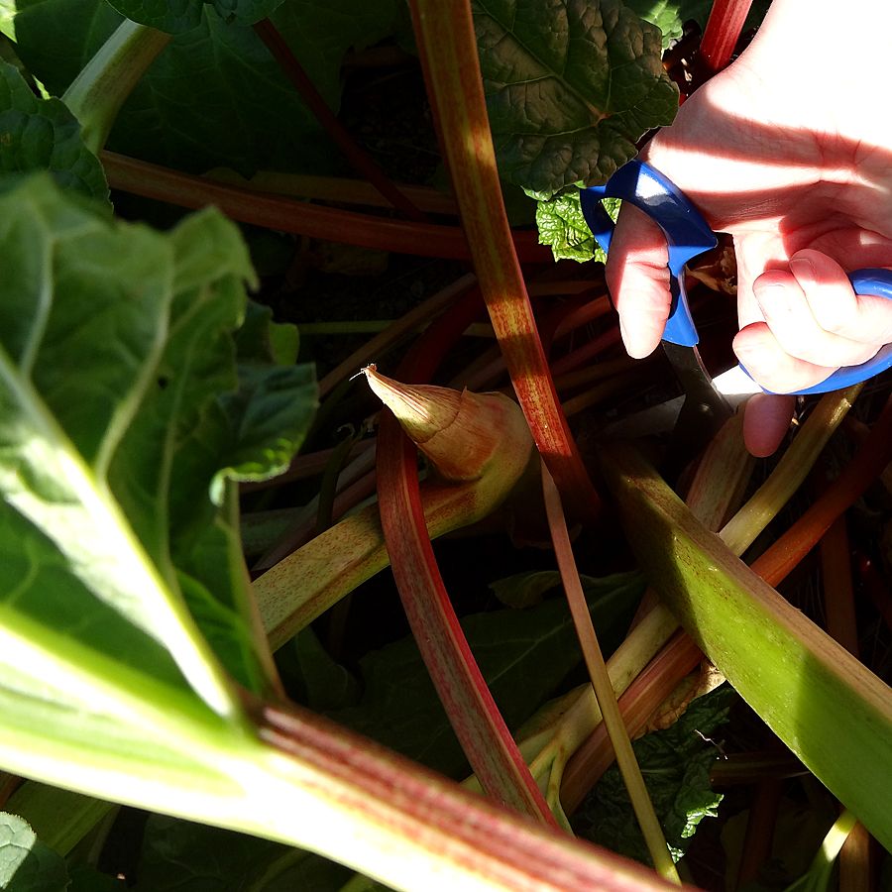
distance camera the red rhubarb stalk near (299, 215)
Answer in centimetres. 72.6
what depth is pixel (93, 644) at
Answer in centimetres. 44.3
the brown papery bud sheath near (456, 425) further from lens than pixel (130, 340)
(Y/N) Y
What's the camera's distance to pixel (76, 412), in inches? 16.7
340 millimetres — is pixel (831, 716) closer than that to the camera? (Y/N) N
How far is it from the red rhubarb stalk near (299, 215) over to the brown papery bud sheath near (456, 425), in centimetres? 18.1
